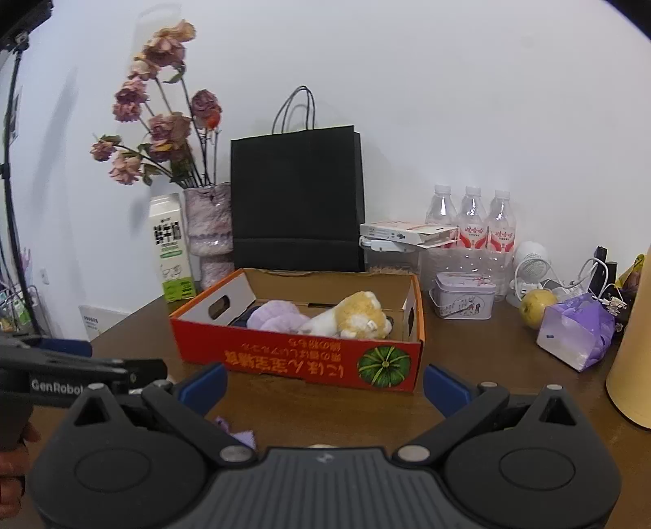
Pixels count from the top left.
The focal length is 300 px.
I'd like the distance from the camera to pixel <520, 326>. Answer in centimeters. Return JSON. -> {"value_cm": 45.2}
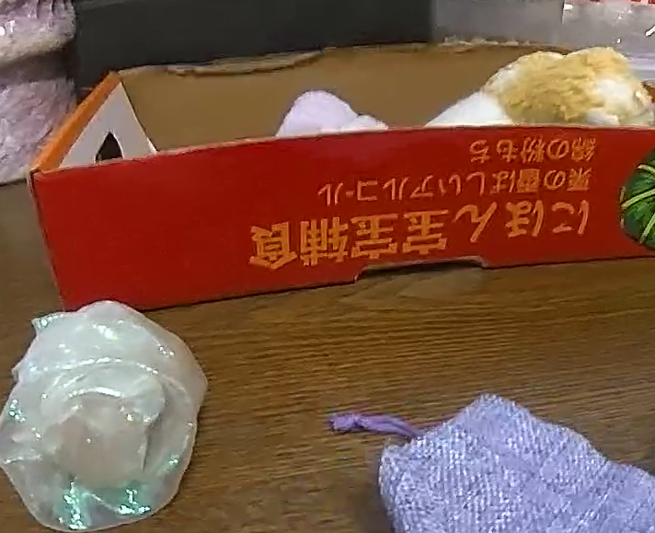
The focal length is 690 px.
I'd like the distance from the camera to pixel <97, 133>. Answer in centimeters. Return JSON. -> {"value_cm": 37.1}
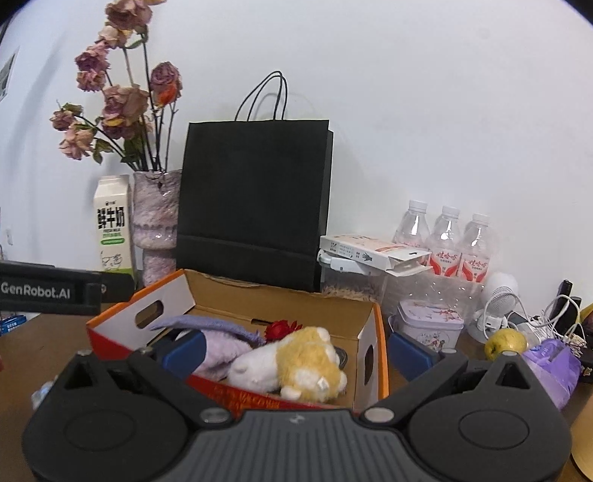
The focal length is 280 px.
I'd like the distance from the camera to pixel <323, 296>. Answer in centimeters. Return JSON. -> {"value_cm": 41.5}
